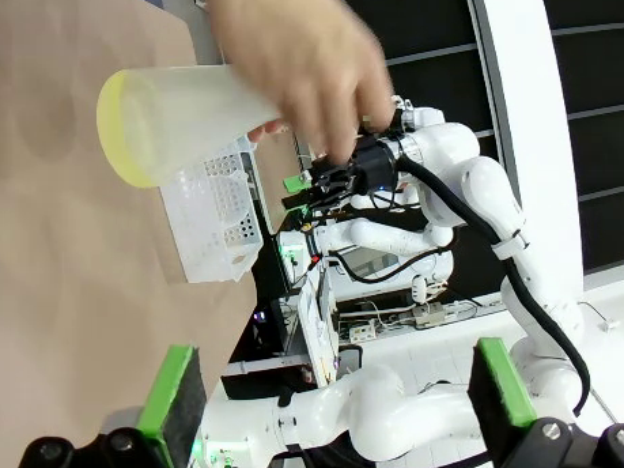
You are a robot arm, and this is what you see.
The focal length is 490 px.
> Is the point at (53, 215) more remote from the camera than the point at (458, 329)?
no
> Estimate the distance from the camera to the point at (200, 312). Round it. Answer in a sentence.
The camera's distance to the point at (200, 312) comes out to 72cm.
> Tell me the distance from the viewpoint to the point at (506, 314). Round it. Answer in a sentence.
Seen from the camera, the point at (506, 314) lies at a depth of 488cm.
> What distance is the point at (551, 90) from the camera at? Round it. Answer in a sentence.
The z-distance from the camera to the point at (551, 90) is 397cm.
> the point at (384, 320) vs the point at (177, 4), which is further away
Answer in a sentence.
Of the point at (384, 320) and the point at (177, 4), the more distant from the viewpoint is the point at (384, 320).
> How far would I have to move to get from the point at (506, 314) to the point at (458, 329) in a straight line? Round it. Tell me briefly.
Straight-line distance, the point at (506, 314) to the point at (458, 329): 55cm.
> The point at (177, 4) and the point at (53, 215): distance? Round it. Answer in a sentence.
The straight-line distance between the point at (177, 4) and the point at (53, 215) is 396cm.
